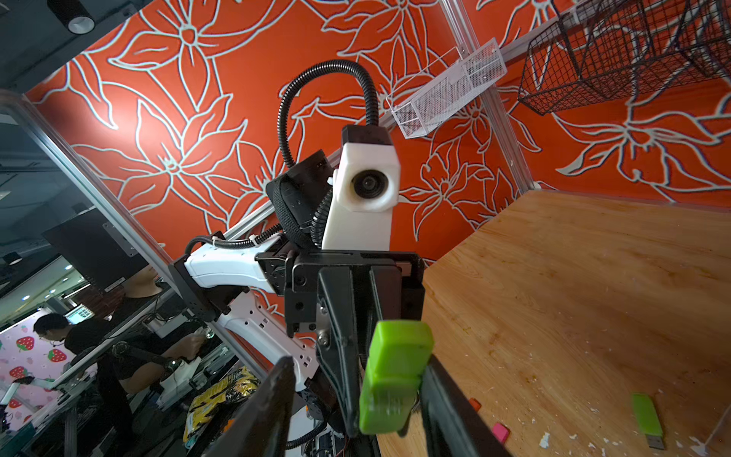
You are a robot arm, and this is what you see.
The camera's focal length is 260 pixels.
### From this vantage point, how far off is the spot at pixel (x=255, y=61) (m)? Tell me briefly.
Estimated at 0.653 m.

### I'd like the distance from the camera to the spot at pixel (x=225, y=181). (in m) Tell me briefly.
Maybe 0.697 m.

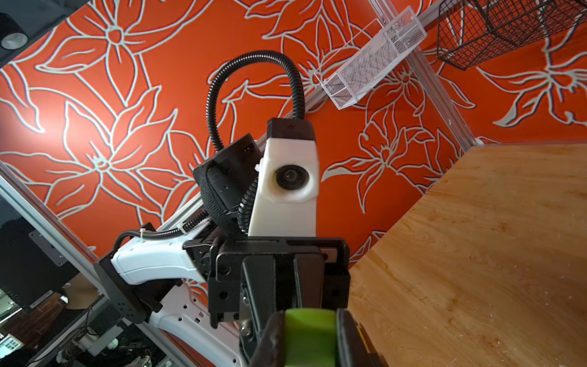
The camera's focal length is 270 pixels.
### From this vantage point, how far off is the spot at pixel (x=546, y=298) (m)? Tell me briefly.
Estimated at 0.369 m.

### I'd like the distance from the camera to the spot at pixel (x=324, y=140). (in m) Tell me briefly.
Maybe 0.795 m.

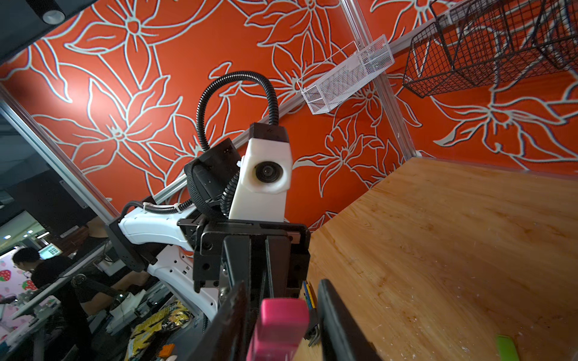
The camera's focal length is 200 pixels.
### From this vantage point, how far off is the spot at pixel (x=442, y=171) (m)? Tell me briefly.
Estimated at 0.644 m.

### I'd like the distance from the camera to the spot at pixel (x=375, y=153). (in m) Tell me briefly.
Maybe 0.830 m.

